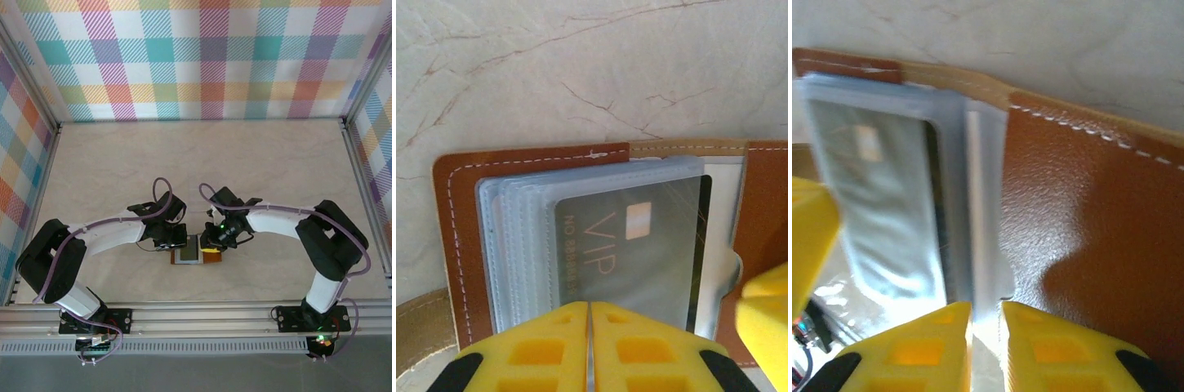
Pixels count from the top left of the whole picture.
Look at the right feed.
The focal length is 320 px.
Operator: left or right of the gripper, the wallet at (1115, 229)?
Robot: Right
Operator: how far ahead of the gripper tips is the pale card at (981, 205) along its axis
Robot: 1.6 centimetres
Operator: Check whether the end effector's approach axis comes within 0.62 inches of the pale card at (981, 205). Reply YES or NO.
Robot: NO
